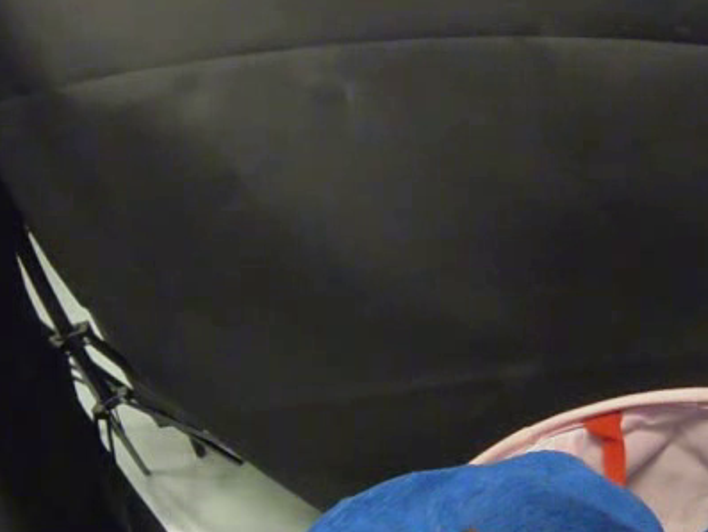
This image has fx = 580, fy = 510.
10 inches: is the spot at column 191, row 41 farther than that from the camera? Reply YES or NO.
YES

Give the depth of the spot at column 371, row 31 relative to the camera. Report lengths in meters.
0.373 meters.

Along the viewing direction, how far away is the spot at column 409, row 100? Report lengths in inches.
15.2 inches from the camera.

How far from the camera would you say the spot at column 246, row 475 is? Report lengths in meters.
The spot at column 246, row 475 sits about 0.817 meters away.

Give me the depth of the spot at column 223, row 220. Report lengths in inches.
Its depth is about 17.4 inches.

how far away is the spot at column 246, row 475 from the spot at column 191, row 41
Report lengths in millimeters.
About 691 millimeters.

